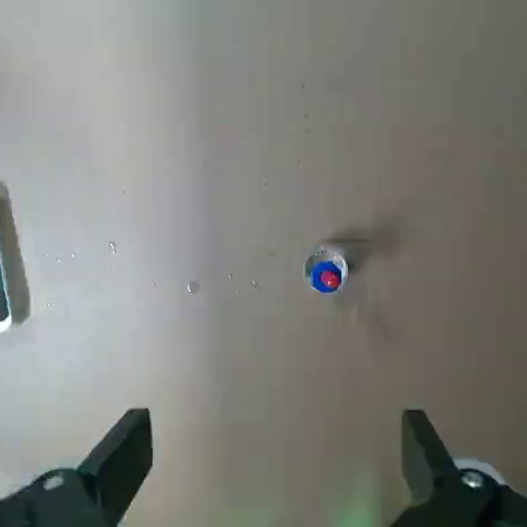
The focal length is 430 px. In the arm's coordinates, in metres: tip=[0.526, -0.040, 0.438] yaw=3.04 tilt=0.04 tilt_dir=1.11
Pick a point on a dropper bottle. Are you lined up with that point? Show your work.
Dropper bottle: at (327, 277)
Spot straight below the gripper: (303, 256)
Offset right in the picture ≈ 0.029 m
Offset up in the picture ≈ -0.009 m
Picture right, in the arm's axes = (cos(yaw), sin(yaw)) = (cos(3.04), sin(3.04)) = (-0.995, 0.101)
Picture up, in the arm's axes = (-sin(yaw), cos(yaw)) = (-0.101, -0.995)
Move = offset right × picture right + offset up × picture up = 0.029 × (-0.995, 0.101) + (-0.009) × (-0.101, -0.995) = (-0.028, 0.012) m
Goal = tip + move = (0.526, -0.040) + (-0.028, 0.012) = (0.498, -0.028) m
Distance to move = √((-0.028)² + 0.012²) = 0.030 m
Lined up (within 0.02 m)? 0.030 ≥ 0.02, so no
